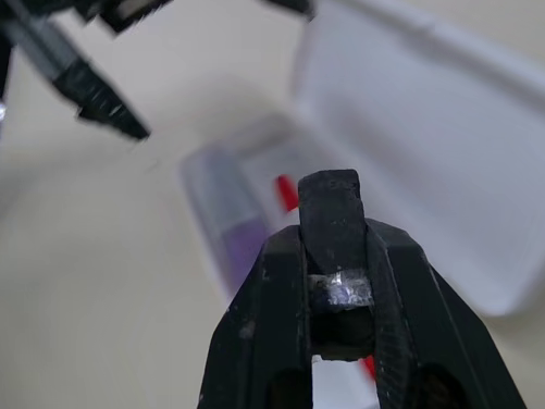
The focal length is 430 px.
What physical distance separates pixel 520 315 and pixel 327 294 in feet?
0.444

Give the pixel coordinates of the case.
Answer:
[459,136]

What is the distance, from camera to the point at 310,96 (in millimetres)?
289

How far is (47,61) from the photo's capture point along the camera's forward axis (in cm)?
18.0

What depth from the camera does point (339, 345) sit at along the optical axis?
3.05 inches

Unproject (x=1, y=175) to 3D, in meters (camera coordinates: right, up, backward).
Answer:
(-0.228, 0.025, -0.367)

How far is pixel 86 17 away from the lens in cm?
17.7

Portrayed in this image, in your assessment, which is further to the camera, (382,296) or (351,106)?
(351,106)

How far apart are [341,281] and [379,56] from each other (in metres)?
0.173

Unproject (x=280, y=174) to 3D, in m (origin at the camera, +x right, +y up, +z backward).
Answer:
(0.005, 0.019, -0.269)

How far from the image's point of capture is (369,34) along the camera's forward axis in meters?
0.224

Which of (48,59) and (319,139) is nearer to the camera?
(48,59)

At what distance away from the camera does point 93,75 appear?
0.189 meters

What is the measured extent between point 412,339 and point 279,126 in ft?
0.817

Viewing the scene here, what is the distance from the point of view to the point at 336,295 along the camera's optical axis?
7.8cm

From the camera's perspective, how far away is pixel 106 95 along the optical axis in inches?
7.52

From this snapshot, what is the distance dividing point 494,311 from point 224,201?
0.159 metres

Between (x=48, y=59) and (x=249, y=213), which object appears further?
(x=249, y=213)
